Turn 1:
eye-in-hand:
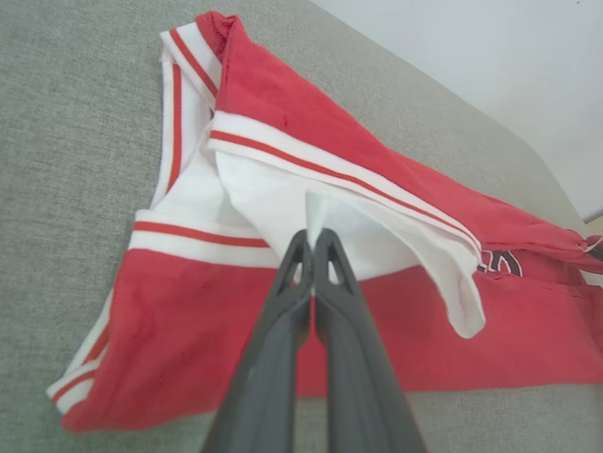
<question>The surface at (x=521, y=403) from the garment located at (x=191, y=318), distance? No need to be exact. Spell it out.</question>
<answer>Nine inches.</answer>
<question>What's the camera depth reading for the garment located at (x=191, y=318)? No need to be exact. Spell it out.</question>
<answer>Five inches.</answer>
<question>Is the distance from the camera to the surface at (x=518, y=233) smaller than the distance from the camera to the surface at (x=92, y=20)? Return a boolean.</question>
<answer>False</answer>
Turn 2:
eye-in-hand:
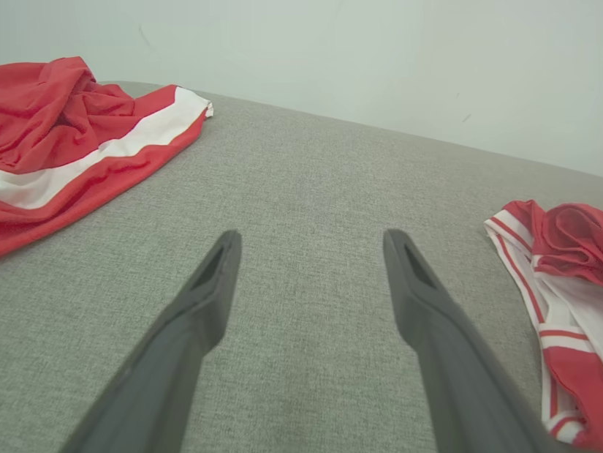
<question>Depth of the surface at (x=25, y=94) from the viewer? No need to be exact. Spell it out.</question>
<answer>Eleven inches.</answer>
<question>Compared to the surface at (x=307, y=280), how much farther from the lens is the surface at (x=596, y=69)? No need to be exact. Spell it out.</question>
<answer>Thirteen inches.</answer>
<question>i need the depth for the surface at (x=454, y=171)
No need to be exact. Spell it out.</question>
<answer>Fifteen inches.</answer>
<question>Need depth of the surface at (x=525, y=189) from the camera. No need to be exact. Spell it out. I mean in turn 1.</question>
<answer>Seventeen inches.</answer>
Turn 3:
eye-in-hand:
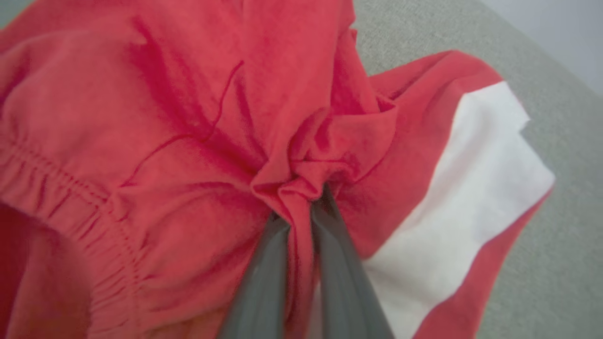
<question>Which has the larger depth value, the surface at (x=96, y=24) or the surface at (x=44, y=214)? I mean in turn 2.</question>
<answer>The surface at (x=96, y=24).</answer>
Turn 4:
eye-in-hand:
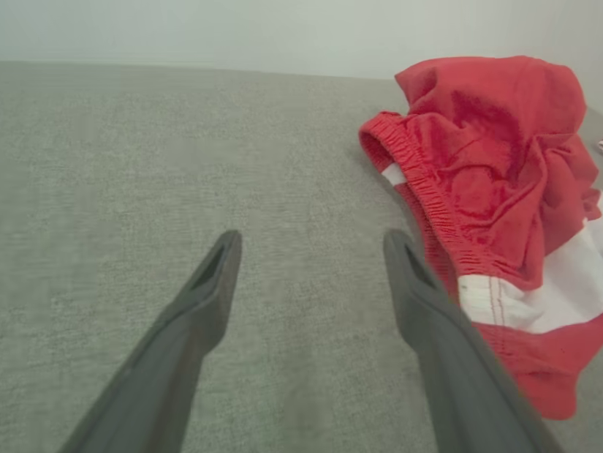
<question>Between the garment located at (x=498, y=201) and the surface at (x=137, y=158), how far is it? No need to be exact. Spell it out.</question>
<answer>Nine inches.</answer>
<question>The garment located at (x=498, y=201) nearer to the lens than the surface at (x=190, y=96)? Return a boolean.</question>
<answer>True</answer>
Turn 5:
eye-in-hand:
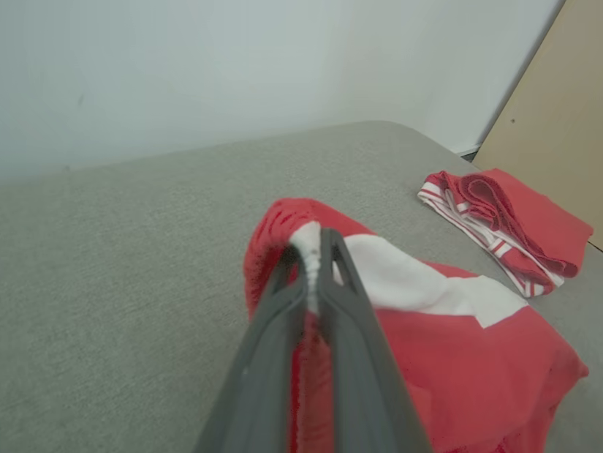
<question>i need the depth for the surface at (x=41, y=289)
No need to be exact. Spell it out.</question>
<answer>Eight inches.</answer>
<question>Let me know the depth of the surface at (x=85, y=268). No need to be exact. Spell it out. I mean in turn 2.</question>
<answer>Eight inches.</answer>
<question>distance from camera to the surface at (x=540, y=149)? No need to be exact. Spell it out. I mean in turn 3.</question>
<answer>Five inches.</answer>
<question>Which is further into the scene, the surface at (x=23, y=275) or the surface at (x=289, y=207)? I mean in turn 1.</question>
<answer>The surface at (x=289, y=207).</answer>
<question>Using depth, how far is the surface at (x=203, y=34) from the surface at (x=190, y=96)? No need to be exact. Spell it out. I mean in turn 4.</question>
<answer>Ten inches.</answer>
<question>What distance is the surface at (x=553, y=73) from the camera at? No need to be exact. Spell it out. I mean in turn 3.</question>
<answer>Six inches.</answer>
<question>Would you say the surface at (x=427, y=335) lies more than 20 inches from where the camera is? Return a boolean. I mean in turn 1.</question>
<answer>False</answer>
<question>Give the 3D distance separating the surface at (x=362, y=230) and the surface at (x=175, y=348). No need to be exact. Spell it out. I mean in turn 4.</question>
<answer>Six inches.</answer>
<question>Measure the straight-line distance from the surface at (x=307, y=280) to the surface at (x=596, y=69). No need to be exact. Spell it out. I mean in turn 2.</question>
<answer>Twenty-six inches.</answer>
